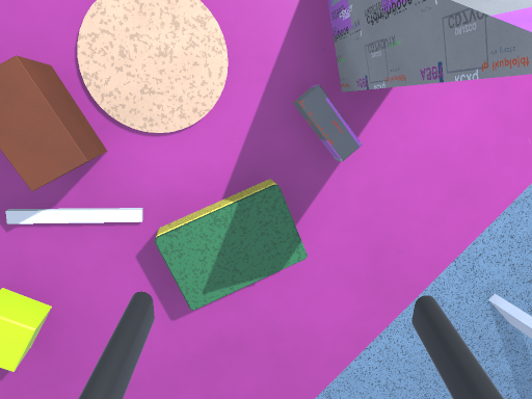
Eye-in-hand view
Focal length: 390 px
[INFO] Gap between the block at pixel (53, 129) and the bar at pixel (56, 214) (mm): 23
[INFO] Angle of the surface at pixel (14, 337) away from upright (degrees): 90
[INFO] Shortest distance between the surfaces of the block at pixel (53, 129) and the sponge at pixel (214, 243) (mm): 64
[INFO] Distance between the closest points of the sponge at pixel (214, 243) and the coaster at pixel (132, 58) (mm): 57
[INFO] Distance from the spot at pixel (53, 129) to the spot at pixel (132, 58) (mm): 73
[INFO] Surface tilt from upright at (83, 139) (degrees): 0
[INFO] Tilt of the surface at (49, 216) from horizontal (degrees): 1
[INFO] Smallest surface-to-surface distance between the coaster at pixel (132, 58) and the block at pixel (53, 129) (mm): 12
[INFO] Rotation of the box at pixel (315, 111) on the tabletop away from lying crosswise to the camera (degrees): 51
